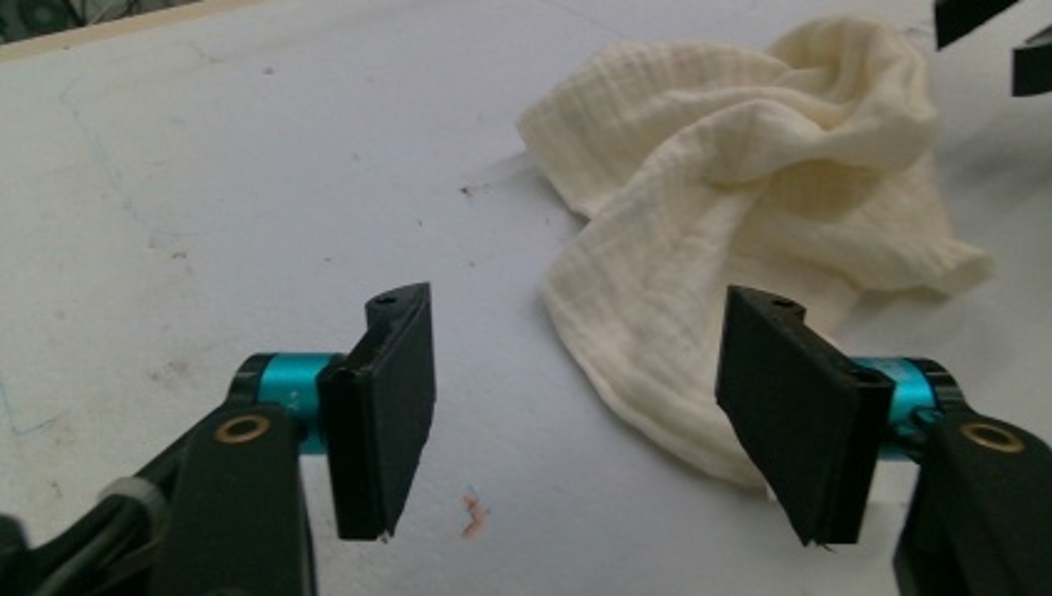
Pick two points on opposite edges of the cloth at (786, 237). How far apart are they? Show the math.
Actual span ≈ 15.4 cm
Opposite edges: (549, 316), (935, 188)
Apparent span = sqrt((935 - 549)^2 + (316 - 188)^2) = 407 px
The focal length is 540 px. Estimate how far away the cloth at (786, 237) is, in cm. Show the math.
Depth = focal length * actual span / apparent span = 540 * 15.4 / 407 = 20.4 cm
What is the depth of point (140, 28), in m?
0.330
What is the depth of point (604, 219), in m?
0.189
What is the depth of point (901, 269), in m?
0.189
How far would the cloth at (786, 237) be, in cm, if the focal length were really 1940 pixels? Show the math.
Depth = focal length * actual span / apparent span = 1940 * 15.4 / 407 = 73.4 cm
